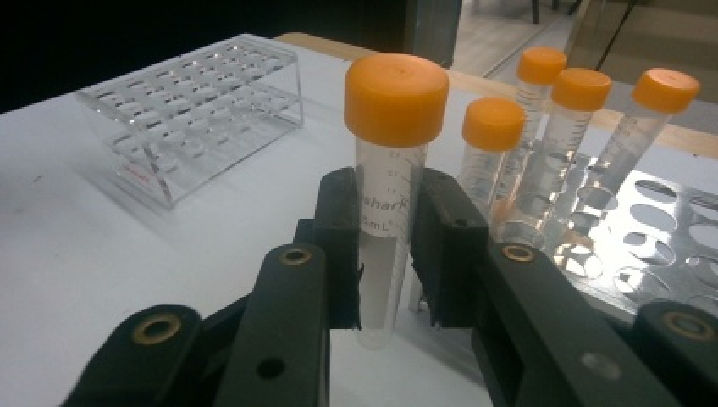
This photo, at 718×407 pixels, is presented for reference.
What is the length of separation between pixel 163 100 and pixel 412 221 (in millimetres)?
233

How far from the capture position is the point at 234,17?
3.119 feet

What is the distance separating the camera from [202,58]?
0.325 meters

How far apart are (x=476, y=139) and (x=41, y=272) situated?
0.910 ft

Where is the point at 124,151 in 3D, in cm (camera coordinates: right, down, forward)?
(-17.7, -3.9, 27.7)

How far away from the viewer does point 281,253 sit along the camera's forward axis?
0.073 m

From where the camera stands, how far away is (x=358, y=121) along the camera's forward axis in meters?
0.071

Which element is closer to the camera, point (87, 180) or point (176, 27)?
point (87, 180)

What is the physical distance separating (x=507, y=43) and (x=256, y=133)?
2733mm

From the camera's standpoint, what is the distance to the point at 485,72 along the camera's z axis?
2.206m

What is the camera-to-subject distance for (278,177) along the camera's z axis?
0.311m

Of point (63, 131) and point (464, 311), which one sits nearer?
point (464, 311)

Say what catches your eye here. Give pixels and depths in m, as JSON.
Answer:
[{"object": "orange cap", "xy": [395, 104], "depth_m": 0.065}, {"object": "metal rack", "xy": [652, 255], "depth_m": 0.151}]

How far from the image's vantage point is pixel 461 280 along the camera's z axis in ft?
0.259

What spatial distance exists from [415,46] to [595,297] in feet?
5.405

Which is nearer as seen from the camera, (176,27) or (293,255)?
(293,255)

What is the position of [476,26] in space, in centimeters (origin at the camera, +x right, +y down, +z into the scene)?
(92.7, -138.8, 287.5)

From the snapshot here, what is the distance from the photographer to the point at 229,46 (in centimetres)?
34.8
